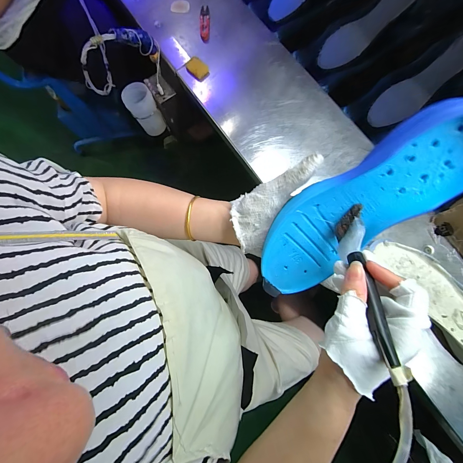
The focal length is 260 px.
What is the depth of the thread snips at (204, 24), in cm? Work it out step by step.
Opposite edges: (204, 5), (204, 42)
Actual size across the line of sight: about 9.0 cm
Size in pixels = 42 - 5 = 37 px
Distance = focal length * actual size / size in pixels = 260 * 9.0 / 37 = 63.2 cm
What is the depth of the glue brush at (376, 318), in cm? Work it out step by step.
Opposite edges: (345, 214), (396, 387)
Actual size across the line of sight: about 16.2 cm
Size in pixels = sqrt((396 - 345)^2 + (387 - 214)^2) = 180 px
Distance = focal length * actual size / size in pixels = 260 * 16.2 / 180 = 23.4 cm
